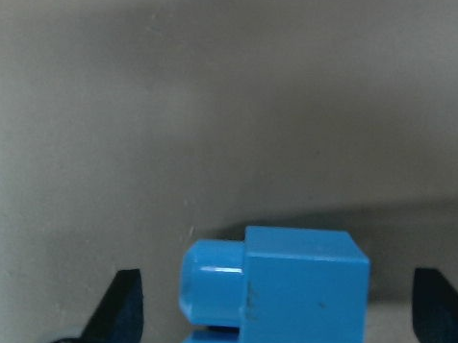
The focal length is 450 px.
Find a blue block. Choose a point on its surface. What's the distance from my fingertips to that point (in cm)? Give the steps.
Where the fingertips would meet: pixel (281, 278), depth ≈ 16.0 cm
Blue block: pixel (288, 285), depth ≈ 13.4 cm
Forward = object depth - fingertip depth = 13.4 - 16.0 = -2.6 cm
Right of the fingertips ≈ 0.0 cm
Down from the fingertips ≈ -0.7 cm
Straight-line distance = √(forward² + right² + down²) = √((-2.6)² + 0.0² + (-0.7)²) = 2.7 cm
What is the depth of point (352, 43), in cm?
16.3
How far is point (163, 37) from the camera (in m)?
0.16
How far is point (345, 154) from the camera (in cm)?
16.4
